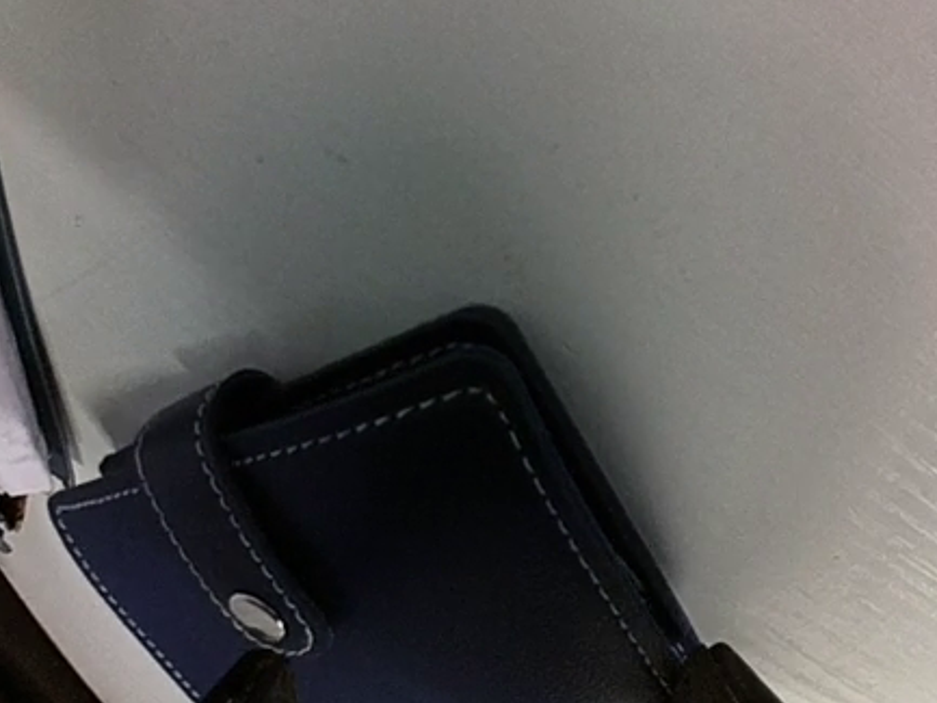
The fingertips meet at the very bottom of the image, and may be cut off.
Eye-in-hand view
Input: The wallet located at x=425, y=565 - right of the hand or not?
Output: no
